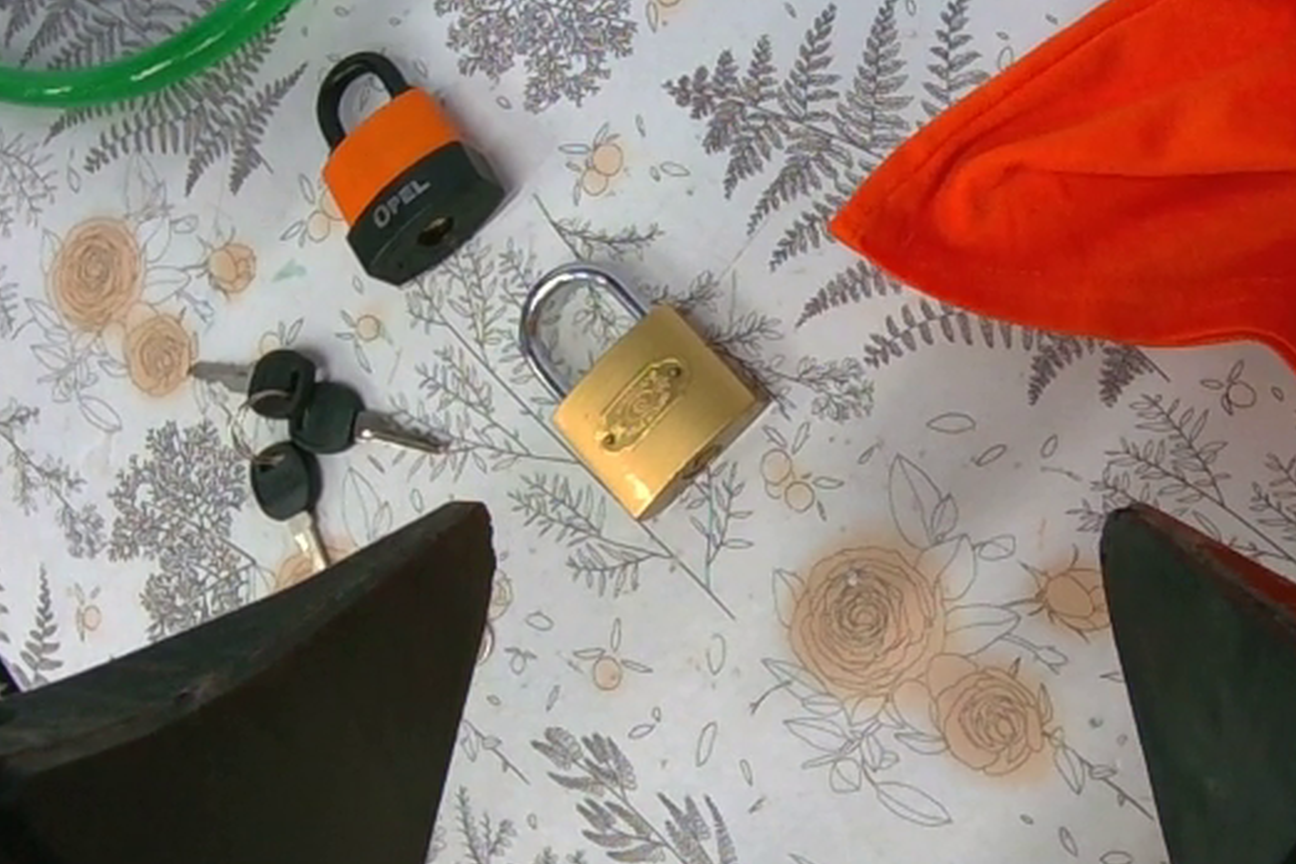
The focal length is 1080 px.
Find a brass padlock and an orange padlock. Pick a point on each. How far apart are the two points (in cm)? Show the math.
Brass padlock: pixel (664, 403), depth ≈ 29.1 cm
Orange padlock: pixel (408, 180), depth ≈ 31.0 cm
Gap in the image plane ≈ 10.0 cm
Depth gap = 31.0 - 29.1 = 1.9 cm
Straight-line distance = √(gap in the image plane² + depth gap²) = √(10.0² + 1.9²) = 10.2 cm
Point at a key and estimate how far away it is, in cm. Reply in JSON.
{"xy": [284, 465], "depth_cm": 33.3}
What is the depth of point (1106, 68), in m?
0.275
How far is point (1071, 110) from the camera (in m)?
0.275
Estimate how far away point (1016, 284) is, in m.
0.277
